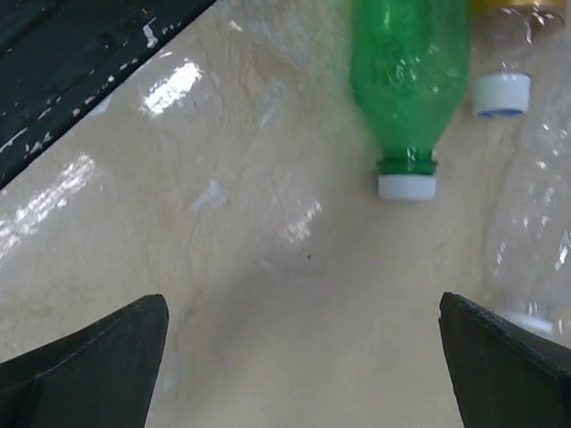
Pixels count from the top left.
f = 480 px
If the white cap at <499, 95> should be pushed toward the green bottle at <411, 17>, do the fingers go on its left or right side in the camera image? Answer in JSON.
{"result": "right"}
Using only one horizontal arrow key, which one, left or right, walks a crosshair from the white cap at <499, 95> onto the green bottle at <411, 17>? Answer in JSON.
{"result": "left"}
